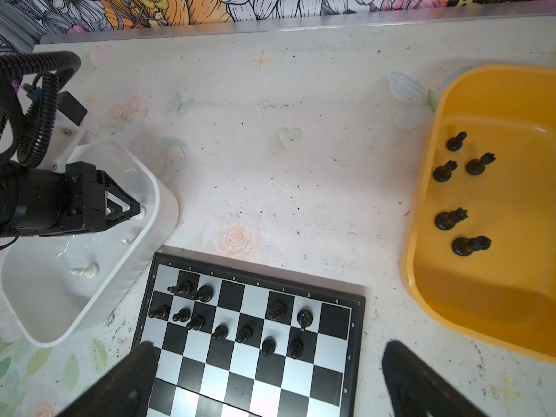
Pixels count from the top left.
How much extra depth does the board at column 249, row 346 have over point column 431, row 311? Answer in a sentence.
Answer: The board at column 249, row 346 is farther by 6.5 centimeters.
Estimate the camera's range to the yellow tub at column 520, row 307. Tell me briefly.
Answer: 24.7 centimeters or so.
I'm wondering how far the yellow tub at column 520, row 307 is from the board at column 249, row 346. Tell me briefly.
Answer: Best guess: 29.3 centimeters.
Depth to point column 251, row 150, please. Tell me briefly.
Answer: Roughly 35.0 centimeters.
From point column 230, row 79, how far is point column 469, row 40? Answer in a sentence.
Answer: It's about 33.7 centimeters.
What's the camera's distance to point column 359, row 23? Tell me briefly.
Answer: 37.6 centimeters, roughly.
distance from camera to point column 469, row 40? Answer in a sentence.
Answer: It's roughly 33.1 centimeters from the lens.
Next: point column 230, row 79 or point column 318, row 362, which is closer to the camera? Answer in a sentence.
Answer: Point column 318, row 362 is nearer.
